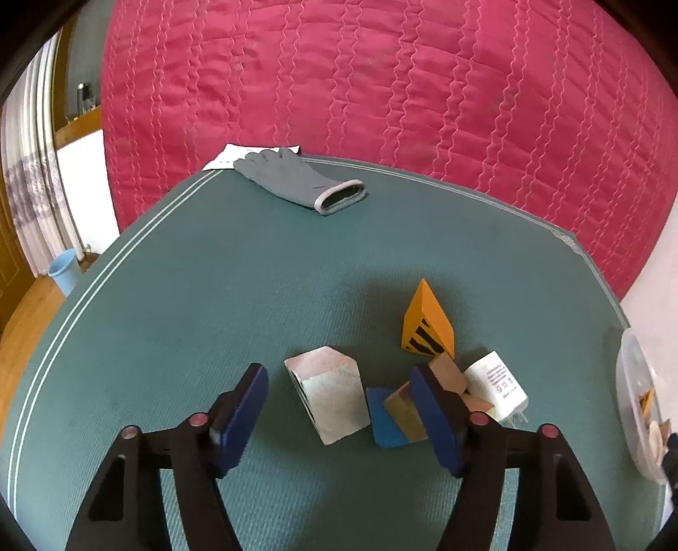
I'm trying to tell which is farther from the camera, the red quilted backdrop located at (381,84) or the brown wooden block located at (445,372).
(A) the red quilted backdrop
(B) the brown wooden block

A

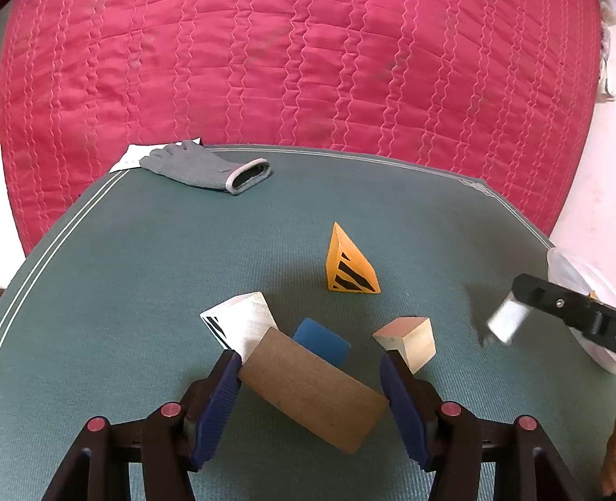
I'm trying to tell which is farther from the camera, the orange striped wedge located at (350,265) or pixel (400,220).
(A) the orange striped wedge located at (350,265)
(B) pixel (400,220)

B

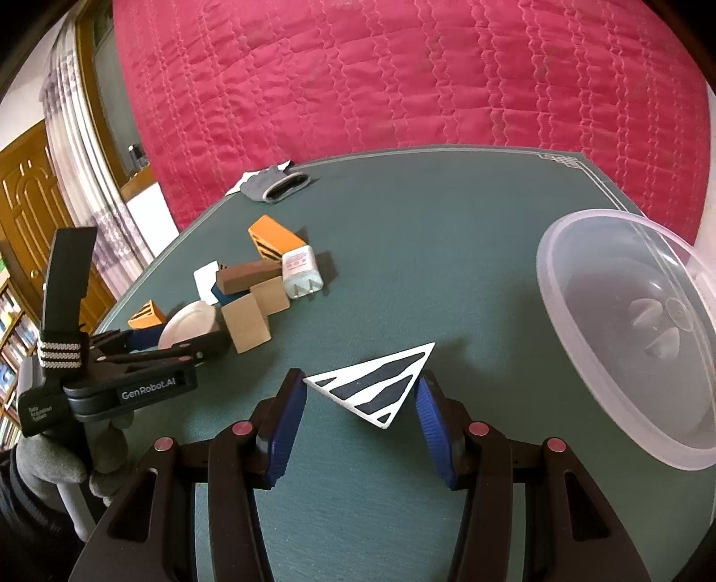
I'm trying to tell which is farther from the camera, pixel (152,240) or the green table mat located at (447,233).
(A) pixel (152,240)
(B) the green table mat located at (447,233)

A

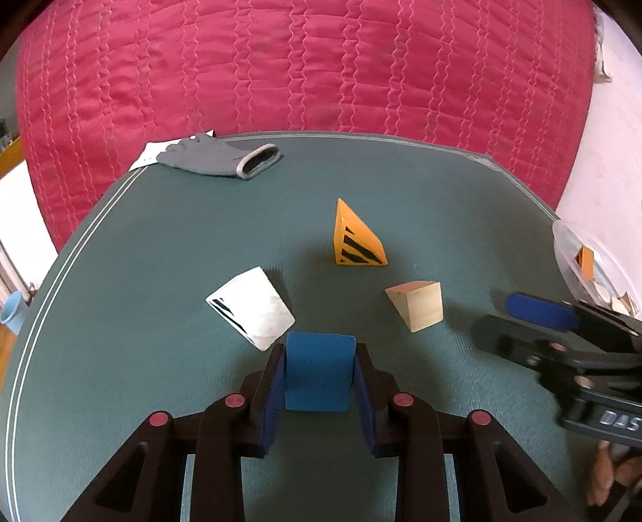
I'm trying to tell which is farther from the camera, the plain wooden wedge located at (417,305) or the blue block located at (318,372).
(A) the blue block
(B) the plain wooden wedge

B

